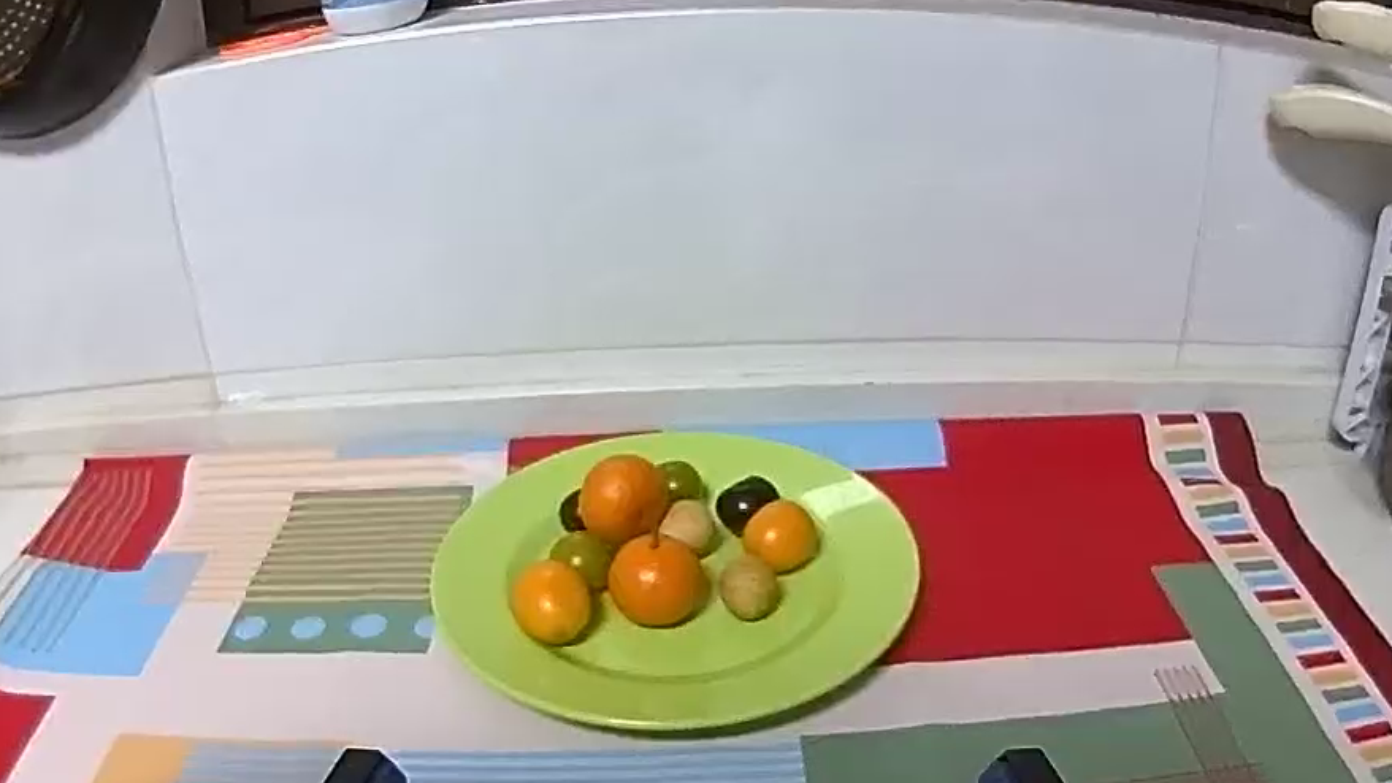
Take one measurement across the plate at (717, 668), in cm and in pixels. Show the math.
Physical span ~ 21.3 cm
Edge pixels: (432, 583), (918, 583)
Span in the image = 918 - 432 = 486 px
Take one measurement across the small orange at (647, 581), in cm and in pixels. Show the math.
Physical span ~ 4.1 cm
Edge pixels: (609, 581), (706, 581)
Span in the image = 706 - 609 = 97 px
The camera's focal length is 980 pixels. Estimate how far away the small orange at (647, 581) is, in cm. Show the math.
Distance from the camera = focal length * physical span / span in the image = 980 * 4.1 / 97 = 41.4 cm
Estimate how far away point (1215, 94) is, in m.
0.447
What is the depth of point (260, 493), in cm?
51.9
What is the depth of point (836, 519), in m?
0.462
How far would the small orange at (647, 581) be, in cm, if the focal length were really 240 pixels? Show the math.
Distance from the camera = focal length * physical span / span in the image = 240 * 4.1 / 97 = 10.1 cm
